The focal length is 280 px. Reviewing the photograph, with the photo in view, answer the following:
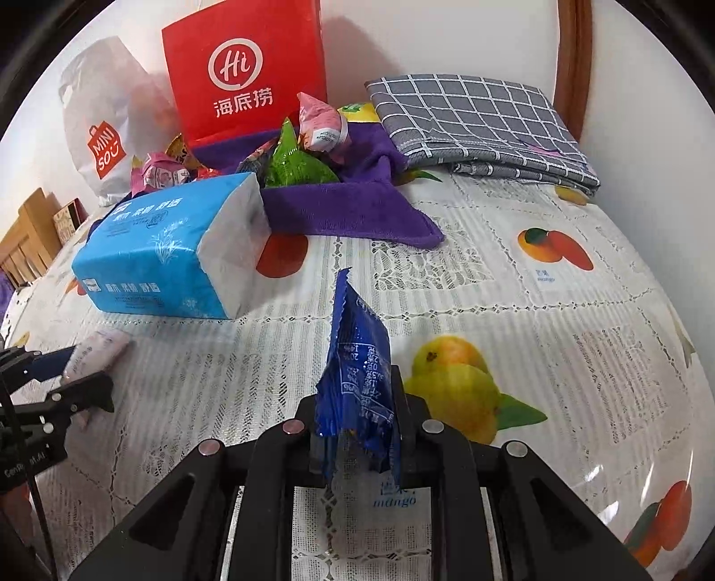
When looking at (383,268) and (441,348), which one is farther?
(383,268)

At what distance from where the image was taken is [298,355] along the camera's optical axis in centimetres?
13.7

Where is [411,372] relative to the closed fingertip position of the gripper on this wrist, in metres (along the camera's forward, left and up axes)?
(0.000, -0.022, 0.004)

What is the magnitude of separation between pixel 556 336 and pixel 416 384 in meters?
0.094

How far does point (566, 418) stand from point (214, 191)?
237mm

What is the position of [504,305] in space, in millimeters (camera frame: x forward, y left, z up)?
(153, -86, -1)

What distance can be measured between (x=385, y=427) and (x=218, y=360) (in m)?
0.104

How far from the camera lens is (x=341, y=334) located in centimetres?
8.7

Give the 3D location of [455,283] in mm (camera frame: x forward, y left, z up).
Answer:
(166, -58, 13)

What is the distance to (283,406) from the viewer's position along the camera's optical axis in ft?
0.391

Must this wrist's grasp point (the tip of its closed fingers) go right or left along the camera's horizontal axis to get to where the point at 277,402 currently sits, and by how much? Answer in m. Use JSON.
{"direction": "left", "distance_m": 0.042}

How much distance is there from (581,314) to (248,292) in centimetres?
22.4

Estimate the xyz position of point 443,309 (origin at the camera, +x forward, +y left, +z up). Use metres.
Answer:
(0.153, -0.046, -0.003)

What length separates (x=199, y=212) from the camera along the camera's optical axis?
128 millimetres

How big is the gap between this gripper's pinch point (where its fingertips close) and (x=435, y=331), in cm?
4.6

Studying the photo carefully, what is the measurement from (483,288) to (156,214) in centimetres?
21.4

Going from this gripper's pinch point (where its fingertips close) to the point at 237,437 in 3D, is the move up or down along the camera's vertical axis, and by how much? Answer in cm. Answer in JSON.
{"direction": "down", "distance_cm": 2.5}

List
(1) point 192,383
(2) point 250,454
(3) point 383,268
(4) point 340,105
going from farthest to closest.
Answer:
(4) point 340,105, (3) point 383,268, (1) point 192,383, (2) point 250,454

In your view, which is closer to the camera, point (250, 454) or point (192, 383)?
point (250, 454)

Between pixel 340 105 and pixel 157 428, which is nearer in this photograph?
pixel 157 428

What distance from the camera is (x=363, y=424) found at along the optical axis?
75mm

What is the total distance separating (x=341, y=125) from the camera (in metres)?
0.224

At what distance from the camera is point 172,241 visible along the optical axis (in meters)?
0.115

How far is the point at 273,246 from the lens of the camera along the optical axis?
19.4 cm

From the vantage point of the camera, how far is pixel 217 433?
0.108 metres

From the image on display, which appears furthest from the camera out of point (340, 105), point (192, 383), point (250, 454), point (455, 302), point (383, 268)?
point (340, 105)

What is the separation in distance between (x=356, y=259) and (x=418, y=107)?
0.925 feet
